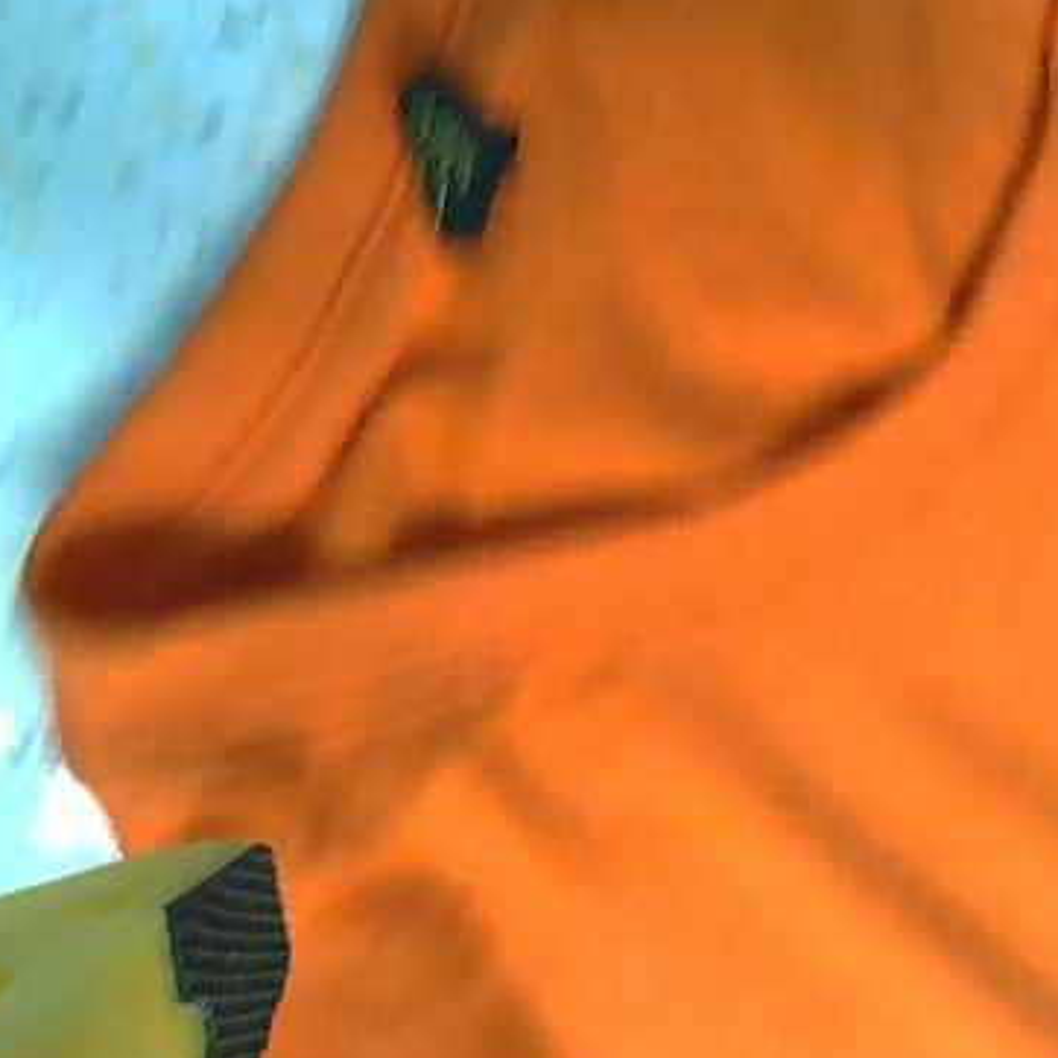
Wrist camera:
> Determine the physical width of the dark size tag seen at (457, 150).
Approx. 1.3 centimetres.
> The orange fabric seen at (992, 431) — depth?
Approx. 18.0 centimetres.
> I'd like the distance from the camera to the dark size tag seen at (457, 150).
Approx. 14.3 centimetres.
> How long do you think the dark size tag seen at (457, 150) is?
Approx. 1.8 centimetres.
